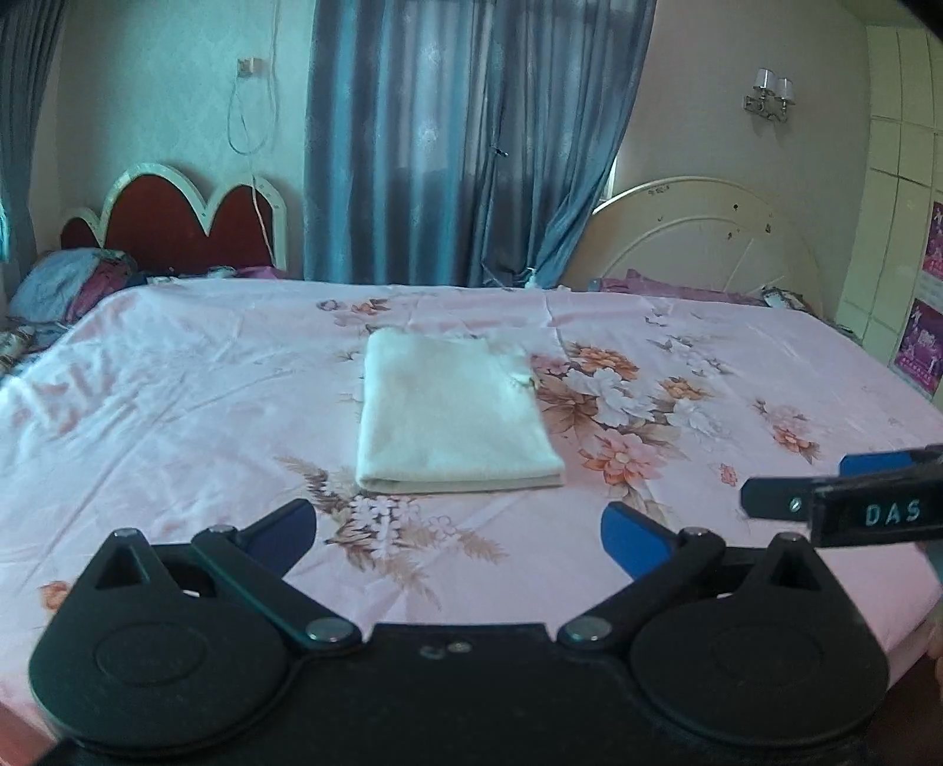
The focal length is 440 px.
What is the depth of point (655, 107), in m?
1.520
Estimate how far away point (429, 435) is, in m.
0.421
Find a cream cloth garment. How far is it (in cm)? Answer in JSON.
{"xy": [449, 418], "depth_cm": 44.5}
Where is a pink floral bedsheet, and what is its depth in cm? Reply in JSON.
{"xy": [188, 408], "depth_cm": 43.3}
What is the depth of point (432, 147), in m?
1.549
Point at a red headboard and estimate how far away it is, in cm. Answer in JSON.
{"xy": [155, 216], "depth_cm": 148.8}
